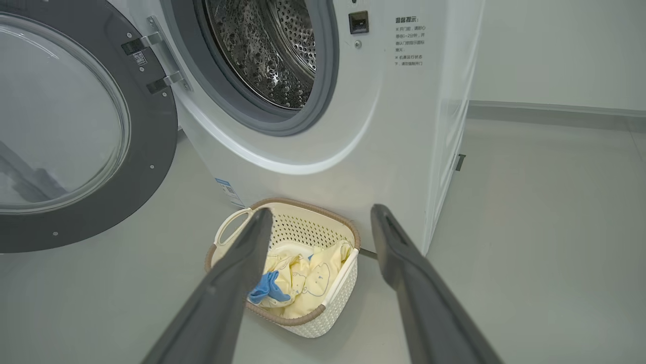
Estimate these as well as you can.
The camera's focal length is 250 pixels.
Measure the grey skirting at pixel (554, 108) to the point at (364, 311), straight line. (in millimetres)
about 840 millimeters
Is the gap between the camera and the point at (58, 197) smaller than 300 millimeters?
no
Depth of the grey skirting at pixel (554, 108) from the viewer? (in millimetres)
about 755 millimeters
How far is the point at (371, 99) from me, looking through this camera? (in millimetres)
about 318 millimeters
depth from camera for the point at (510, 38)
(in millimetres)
about 689 millimeters
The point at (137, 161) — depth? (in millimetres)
about 483 millimeters
